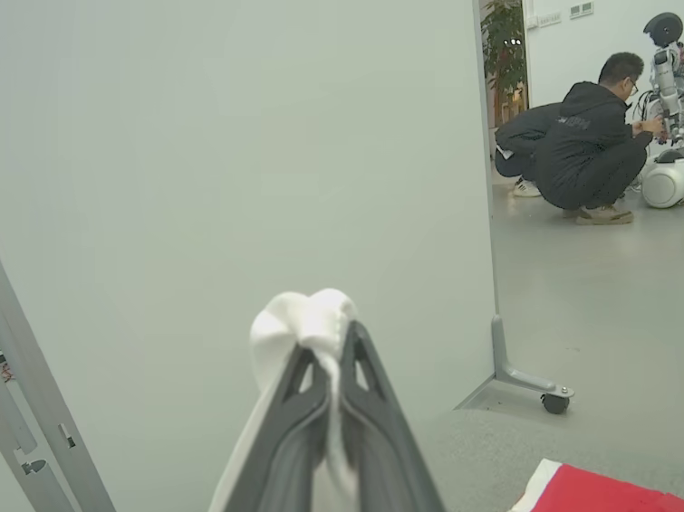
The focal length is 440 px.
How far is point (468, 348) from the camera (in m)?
1.111
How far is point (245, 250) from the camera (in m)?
0.665
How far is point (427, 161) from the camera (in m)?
0.908
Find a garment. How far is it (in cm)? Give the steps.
Pixel: (591, 150)
Edges: (552, 127), (631, 180)
Apparent size = √((631 − 552)² + (180 − 127)²) = 95 px
Physical size ≈ 50.7 cm
Depth = focal length × physical size / apparent size = 440 × 50.7 / 95 = 234.8 cm
